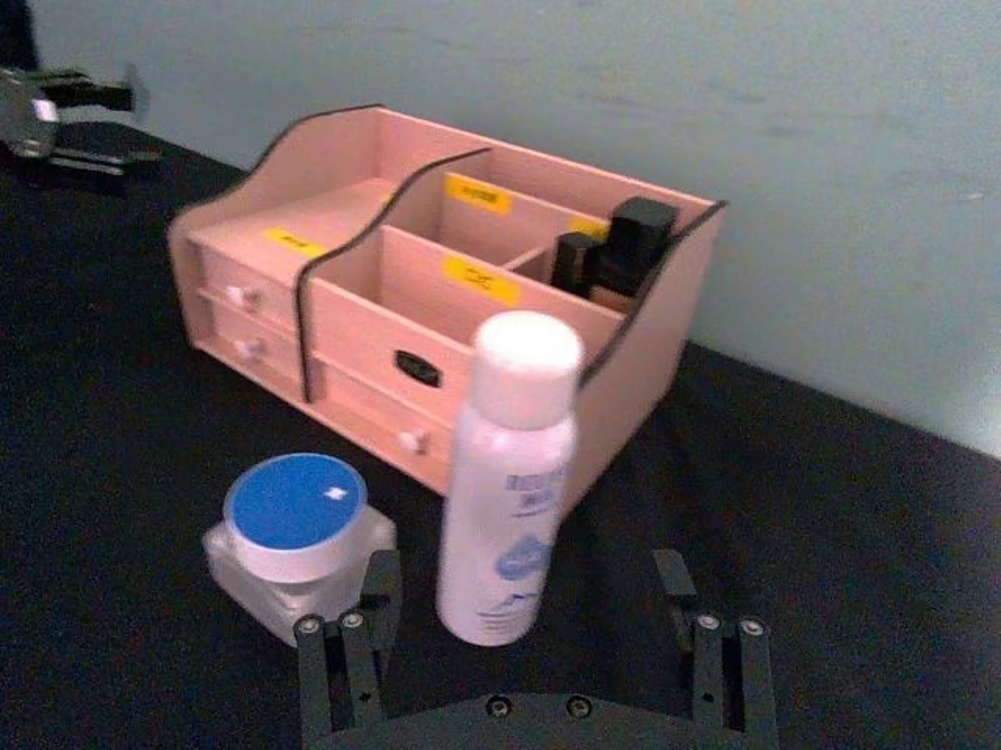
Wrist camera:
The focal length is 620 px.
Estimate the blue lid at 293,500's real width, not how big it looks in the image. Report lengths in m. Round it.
0.05 m.

